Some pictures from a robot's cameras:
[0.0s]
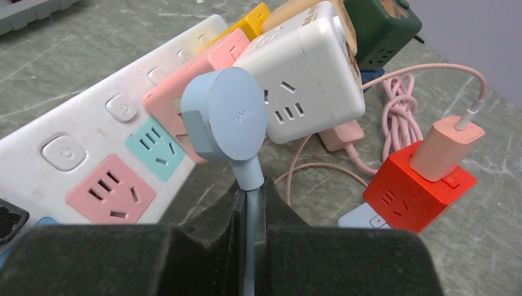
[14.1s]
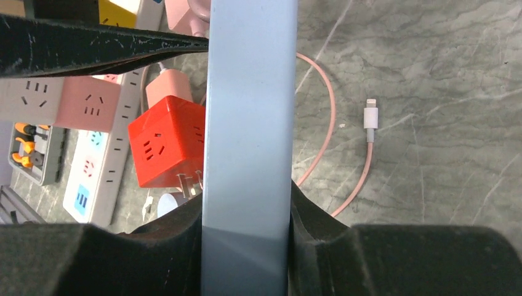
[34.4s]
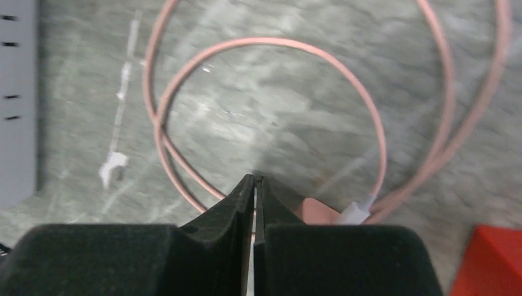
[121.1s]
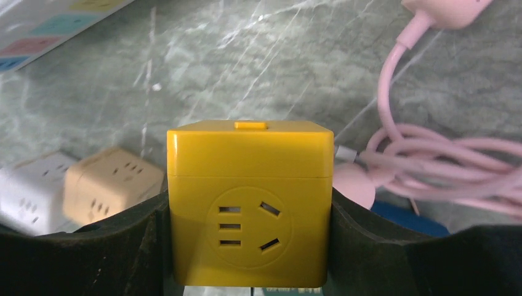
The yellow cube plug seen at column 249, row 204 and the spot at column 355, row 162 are 12 centimetres apart.
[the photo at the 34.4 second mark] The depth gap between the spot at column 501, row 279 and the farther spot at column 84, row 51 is 3 centimetres.
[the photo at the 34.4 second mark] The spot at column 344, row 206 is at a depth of 15 centimetres.
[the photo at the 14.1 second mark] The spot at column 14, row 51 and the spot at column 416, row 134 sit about 20 centimetres from each other.
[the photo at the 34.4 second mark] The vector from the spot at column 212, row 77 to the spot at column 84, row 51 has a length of 8 centimetres.
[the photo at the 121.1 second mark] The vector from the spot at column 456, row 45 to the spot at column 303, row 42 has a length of 10 centimetres.
